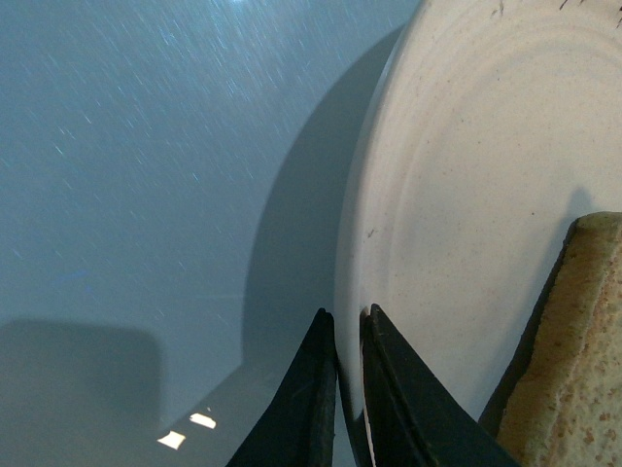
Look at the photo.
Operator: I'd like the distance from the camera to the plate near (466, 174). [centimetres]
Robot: 11.2
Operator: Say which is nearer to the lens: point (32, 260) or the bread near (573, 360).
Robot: point (32, 260)
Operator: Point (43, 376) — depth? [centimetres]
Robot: 8.6
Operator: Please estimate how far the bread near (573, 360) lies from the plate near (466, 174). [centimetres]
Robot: 6.3
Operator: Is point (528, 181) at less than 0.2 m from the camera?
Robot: yes
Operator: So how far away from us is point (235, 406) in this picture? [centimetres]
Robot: 10.2
